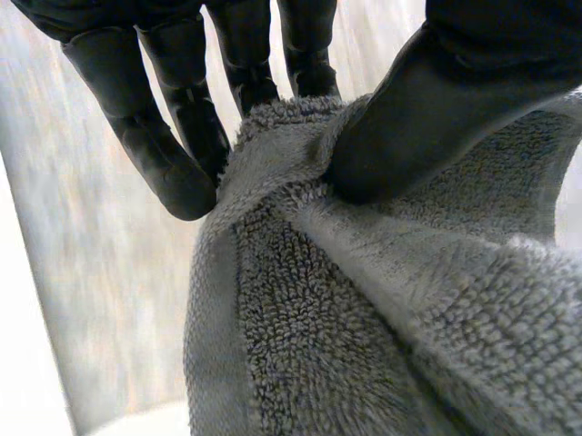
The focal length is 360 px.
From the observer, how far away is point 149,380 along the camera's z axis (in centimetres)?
57.0

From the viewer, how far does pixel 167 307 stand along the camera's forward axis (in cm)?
57.1

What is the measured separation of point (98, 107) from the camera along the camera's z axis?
553 mm

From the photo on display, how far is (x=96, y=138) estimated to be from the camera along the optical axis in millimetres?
552

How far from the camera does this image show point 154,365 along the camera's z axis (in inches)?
22.46

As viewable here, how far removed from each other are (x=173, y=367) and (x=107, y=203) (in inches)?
11.14

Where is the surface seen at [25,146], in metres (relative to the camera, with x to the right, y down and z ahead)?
(-0.407, -0.114, 0.541)

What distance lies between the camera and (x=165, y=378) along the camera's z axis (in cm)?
57.3

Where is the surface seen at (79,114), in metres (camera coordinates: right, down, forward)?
(-0.329, -0.165, 0.548)

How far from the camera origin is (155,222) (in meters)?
0.565

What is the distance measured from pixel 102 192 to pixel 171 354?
281mm

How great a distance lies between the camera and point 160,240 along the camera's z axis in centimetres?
56.7

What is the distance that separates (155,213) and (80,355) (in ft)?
0.831

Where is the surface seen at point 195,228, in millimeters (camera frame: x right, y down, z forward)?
(-155, 12, 573)

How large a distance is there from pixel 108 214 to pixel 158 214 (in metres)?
0.076

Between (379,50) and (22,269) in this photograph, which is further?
(379,50)

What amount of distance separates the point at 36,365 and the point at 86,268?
0.147 m

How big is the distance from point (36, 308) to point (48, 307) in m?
0.027

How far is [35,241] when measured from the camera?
1.789 ft

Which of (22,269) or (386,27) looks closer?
(22,269)
